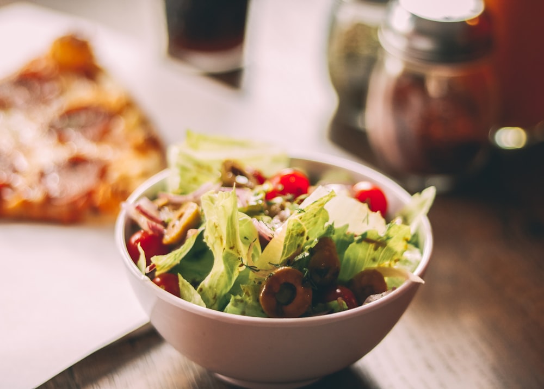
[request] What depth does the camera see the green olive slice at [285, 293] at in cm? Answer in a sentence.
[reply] That's 35.0 centimeters.
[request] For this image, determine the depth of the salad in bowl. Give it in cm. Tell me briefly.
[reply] About 36.9 centimeters.
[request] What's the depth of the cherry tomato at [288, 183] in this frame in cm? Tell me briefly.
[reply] Looks like 41.4 centimeters.
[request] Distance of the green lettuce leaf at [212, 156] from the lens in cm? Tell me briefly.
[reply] 43.6 centimeters.
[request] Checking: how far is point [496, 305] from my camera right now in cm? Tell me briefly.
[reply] 45.9 centimeters or so.
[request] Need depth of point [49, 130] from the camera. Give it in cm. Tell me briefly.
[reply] Estimated at 58.0 centimeters.
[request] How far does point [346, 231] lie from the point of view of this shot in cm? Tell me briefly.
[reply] Approximately 37.9 centimeters.
